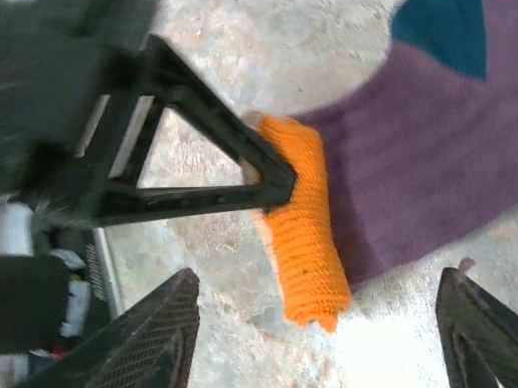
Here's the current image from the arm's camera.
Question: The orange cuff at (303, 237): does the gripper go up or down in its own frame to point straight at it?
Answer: Down.

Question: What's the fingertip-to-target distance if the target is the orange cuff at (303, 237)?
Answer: 2.6 inches.

